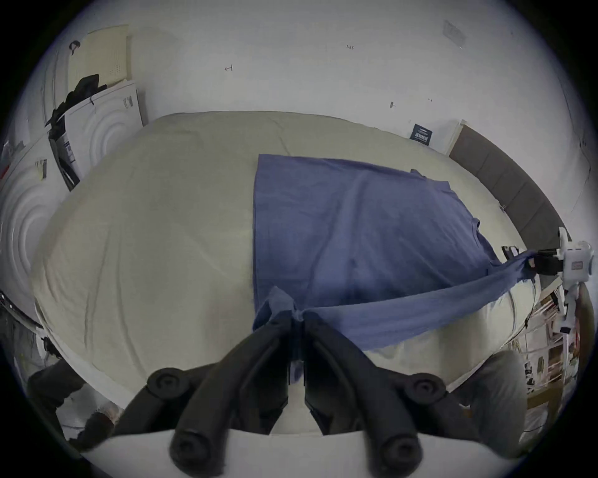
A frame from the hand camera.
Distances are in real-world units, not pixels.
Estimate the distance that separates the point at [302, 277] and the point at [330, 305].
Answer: The distance is about 4.9 centimeters.
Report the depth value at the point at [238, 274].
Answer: It's roughly 20.8 centimeters from the lens.
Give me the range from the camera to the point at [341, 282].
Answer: Depth: 21.9 centimeters.
